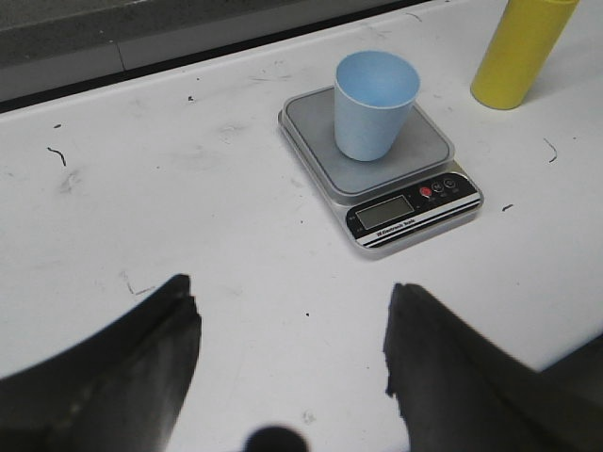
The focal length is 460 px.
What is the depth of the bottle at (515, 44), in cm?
50.0
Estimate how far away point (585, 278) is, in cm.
43.5
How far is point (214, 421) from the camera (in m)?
0.347
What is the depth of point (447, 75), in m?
0.601
